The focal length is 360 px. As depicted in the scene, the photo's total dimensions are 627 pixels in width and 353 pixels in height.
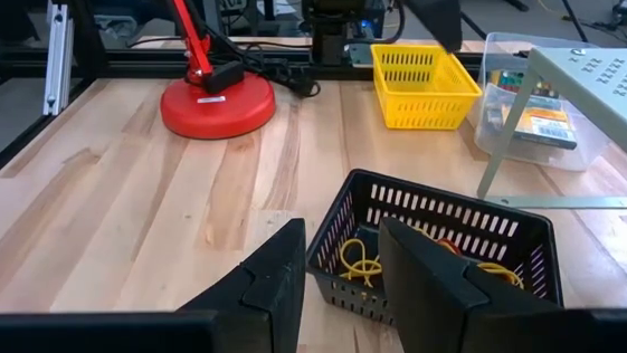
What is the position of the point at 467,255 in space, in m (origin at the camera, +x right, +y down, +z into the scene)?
(0.126, 0.064, 0.295)

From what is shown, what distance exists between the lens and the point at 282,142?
430 millimetres

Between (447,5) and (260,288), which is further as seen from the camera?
(447,5)

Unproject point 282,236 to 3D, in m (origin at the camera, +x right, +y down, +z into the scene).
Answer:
(-0.008, 0.015, 0.091)

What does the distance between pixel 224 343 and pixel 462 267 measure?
5.4 cm

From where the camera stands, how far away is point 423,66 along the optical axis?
532 mm

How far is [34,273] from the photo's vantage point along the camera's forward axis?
28.6 centimetres

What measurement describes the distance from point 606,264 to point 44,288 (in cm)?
45.1

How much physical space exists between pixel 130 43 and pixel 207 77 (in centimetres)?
30.9

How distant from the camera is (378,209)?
31.4cm

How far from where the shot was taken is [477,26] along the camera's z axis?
3185mm

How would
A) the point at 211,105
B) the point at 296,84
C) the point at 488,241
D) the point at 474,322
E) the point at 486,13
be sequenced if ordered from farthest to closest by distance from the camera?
the point at 486,13
the point at 296,84
the point at 211,105
the point at 488,241
the point at 474,322

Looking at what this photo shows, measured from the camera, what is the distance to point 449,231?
29.5 cm

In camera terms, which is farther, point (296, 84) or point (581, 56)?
point (296, 84)

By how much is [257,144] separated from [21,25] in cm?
49.3

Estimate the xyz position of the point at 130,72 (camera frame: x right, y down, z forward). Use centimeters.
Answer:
(-28.1, -16.0, 55.5)

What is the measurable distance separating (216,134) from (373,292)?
0.908 feet

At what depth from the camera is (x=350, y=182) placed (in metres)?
0.296

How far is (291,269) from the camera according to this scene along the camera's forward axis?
0.241 ft

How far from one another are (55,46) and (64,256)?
1.085 ft

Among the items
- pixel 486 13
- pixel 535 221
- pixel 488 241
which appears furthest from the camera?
pixel 486 13

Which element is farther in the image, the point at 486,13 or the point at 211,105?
the point at 486,13

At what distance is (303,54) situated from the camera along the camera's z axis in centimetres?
57.2
